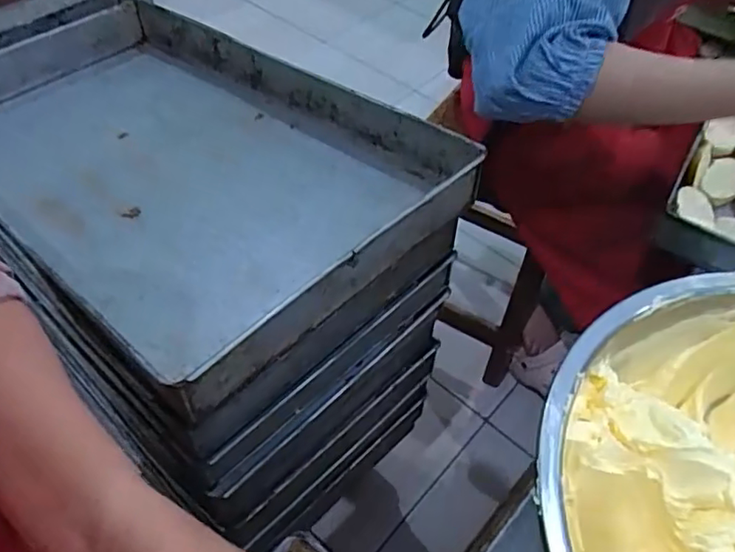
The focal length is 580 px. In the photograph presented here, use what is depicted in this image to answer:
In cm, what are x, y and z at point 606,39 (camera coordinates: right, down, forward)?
(21.8, -21.7, 56.8)

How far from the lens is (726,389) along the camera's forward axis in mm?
527

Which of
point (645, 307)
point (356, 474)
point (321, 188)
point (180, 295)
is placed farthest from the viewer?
point (356, 474)

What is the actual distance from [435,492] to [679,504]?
80.5 cm

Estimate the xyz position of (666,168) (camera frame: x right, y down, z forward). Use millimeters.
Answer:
(369, -133, 771)

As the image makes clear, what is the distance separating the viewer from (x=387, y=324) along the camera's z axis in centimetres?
60.9

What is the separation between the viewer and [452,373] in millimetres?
1252

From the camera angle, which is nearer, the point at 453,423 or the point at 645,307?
the point at 645,307

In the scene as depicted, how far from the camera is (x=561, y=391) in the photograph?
382mm

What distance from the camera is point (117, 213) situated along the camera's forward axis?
1.951 feet

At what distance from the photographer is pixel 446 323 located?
119.5cm

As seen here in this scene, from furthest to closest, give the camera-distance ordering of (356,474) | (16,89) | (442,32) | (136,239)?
(442,32) > (356,474) > (16,89) > (136,239)

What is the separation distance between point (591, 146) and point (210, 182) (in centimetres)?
50.2

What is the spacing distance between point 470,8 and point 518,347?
0.651m

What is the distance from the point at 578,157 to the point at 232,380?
1.978 feet

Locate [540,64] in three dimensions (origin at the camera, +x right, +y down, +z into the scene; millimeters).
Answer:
(157, -194, 561)

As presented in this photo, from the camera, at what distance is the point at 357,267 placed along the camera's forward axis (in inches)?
18.96

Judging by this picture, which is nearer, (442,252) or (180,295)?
(180,295)

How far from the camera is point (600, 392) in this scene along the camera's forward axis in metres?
0.414

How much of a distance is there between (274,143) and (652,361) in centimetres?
46.0

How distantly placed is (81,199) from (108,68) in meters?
0.307

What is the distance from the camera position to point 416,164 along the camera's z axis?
62.4 centimetres

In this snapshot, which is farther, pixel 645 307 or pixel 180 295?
pixel 180 295
